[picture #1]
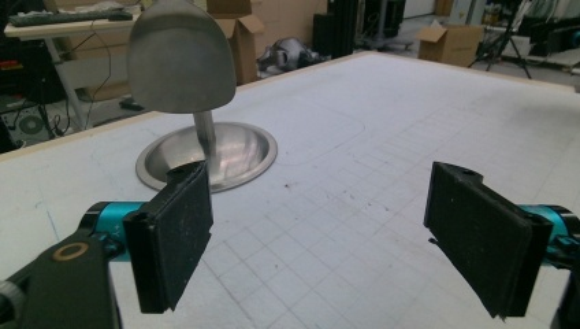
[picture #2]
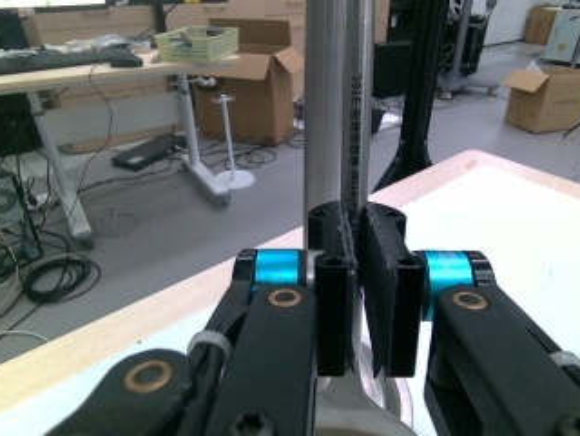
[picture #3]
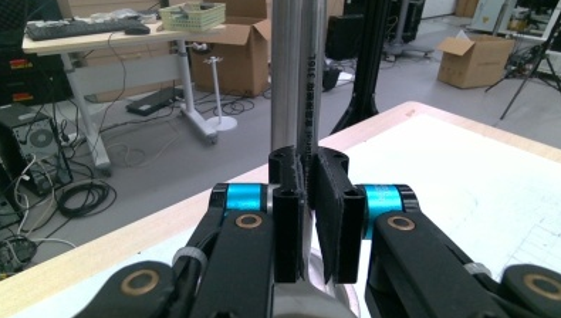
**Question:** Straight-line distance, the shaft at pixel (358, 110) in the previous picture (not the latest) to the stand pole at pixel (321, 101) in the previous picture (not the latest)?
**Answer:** ~2.7 in

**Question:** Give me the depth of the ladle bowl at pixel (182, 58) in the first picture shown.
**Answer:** ~10.3 in

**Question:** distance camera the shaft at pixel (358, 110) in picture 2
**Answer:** ~4.4 in

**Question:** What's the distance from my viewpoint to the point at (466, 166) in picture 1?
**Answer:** ~11.7 in

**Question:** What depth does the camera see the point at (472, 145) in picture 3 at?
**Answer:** ~21.6 in

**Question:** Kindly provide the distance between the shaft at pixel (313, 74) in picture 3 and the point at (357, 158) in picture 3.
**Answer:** ~16.1 in

